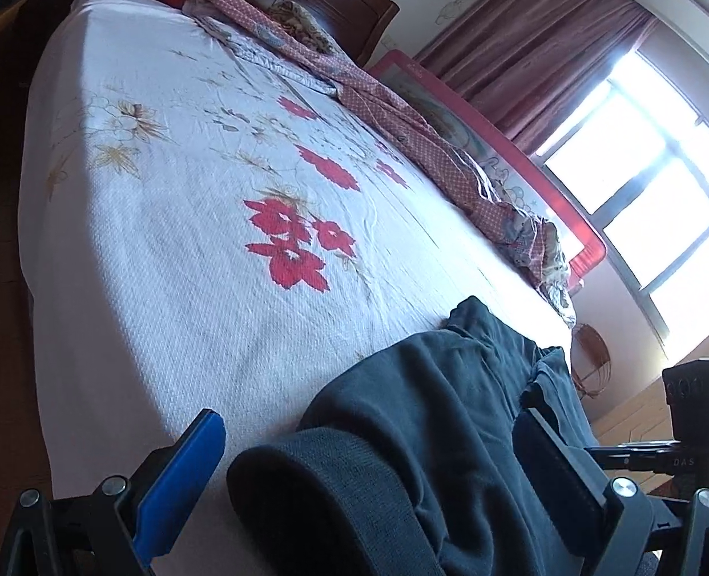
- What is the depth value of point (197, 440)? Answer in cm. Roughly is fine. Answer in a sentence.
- Along the camera's viewing axis, point (197, 440) is 8 centimetres out.
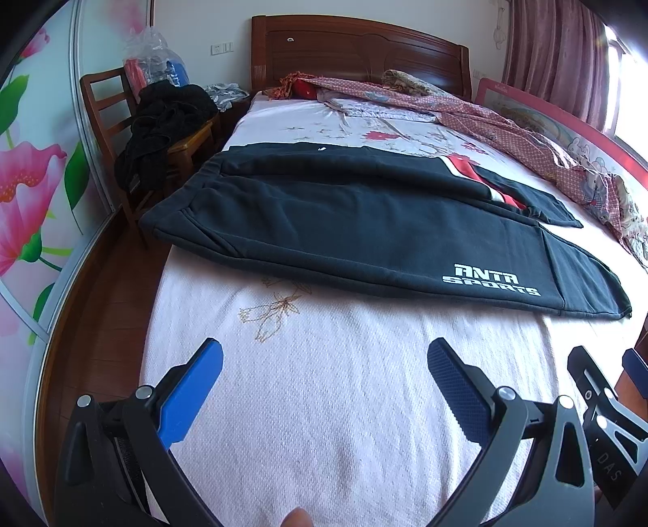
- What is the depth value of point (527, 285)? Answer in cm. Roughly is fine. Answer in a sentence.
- Along the camera's viewing axis, point (527, 285) is 22 centimetres out.
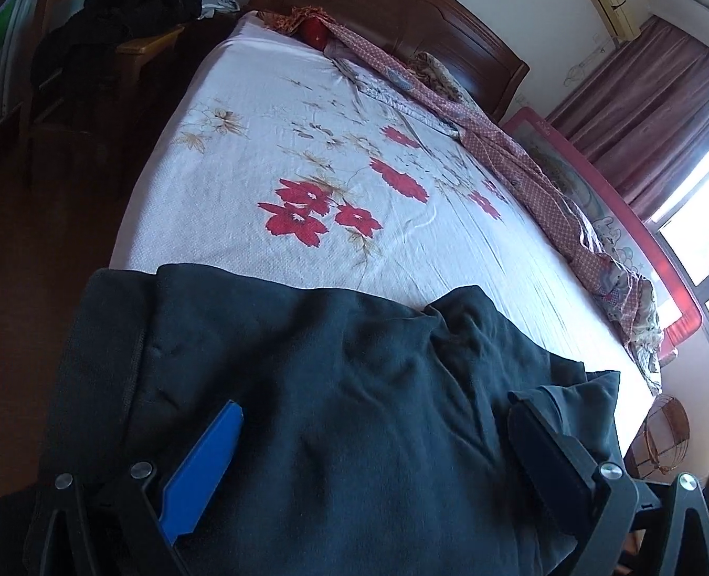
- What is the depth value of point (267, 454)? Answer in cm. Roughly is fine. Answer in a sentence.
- Along the camera's viewing axis, point (267, 454) is 11 centimetres out.
